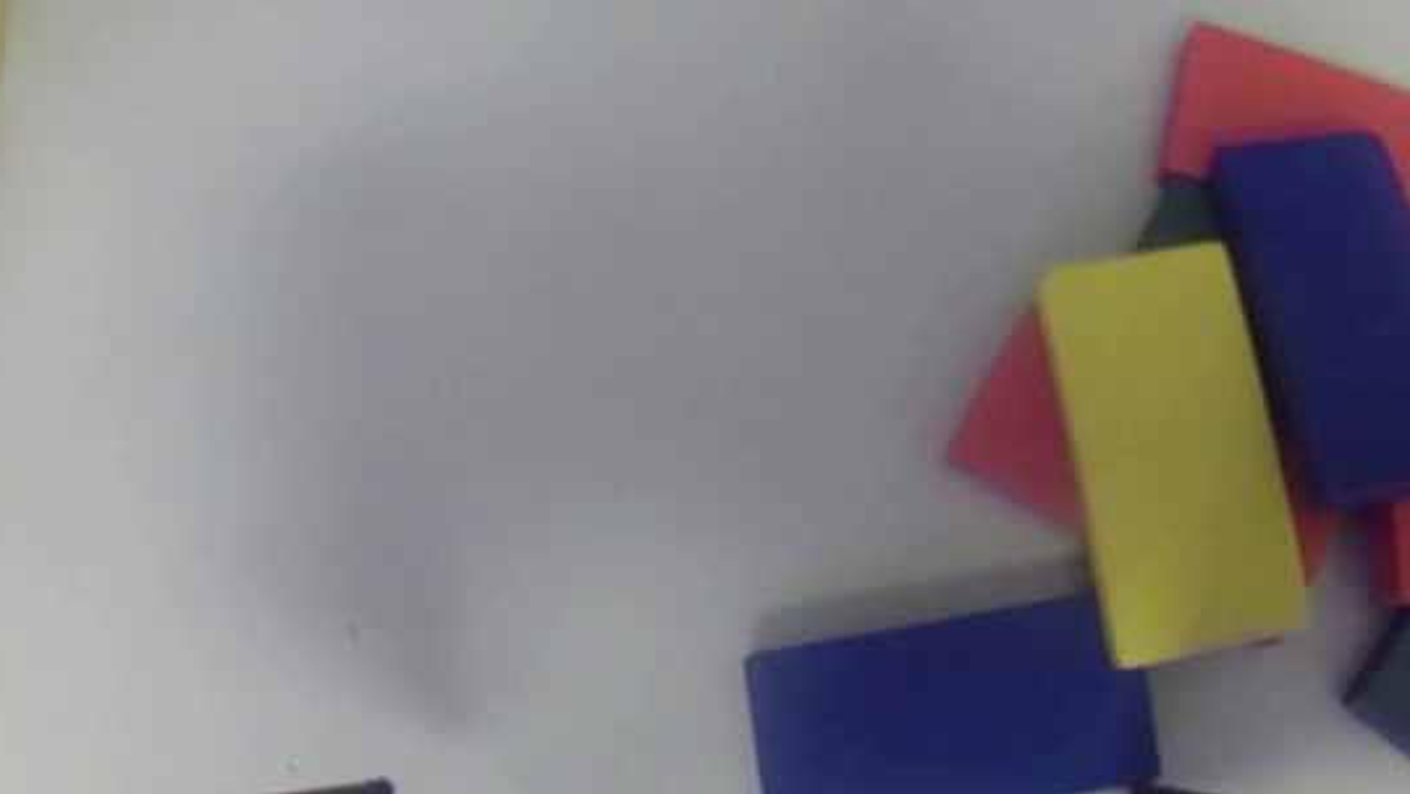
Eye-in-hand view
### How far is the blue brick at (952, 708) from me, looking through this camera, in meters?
0.123 meters

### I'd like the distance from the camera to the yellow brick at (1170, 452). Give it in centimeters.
11.8 centimeters

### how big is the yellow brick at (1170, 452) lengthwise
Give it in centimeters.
4.2 centimeters

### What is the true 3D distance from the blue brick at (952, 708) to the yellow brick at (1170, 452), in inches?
1.4 inches

